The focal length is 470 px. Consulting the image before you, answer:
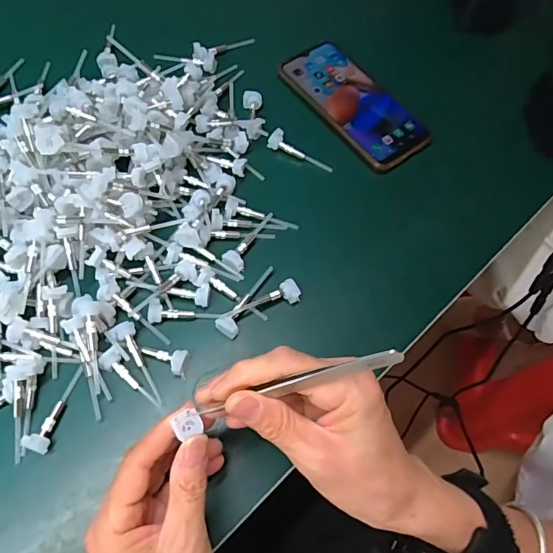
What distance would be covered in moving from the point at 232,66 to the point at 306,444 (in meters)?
0.40

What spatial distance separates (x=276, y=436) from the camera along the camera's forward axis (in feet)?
0.80

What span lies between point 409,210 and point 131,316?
0.852ft

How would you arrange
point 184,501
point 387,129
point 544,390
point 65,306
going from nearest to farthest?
point 184,501, point 65,306, point 387,129, point 544,390

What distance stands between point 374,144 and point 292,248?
0.447ft

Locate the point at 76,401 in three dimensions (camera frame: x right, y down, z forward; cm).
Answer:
(-14.5, 9.1, 34.0)

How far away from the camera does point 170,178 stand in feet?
1.32

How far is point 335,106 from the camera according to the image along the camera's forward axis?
1.513 ft

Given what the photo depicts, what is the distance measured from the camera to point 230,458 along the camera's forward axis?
343 millimetres

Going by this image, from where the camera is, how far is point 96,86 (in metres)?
0.42

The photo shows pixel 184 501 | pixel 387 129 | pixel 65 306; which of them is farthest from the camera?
pixel 387 129

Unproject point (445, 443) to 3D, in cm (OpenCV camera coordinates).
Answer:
(37.4, 36.9, 103.7)

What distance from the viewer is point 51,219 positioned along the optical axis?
35.5cm

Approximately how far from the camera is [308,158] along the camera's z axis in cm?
44.6

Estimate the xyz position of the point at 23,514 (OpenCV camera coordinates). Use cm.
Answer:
(-16.8, 15.8, 31.2)

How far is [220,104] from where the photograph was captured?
0.46 metres

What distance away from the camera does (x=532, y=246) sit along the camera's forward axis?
0.60 metres

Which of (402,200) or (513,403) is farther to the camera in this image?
(513,403)

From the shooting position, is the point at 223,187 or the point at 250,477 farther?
the point at 223,187

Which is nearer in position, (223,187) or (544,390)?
(223,187)

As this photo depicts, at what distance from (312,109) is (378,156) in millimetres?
82

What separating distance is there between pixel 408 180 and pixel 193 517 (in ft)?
1.10
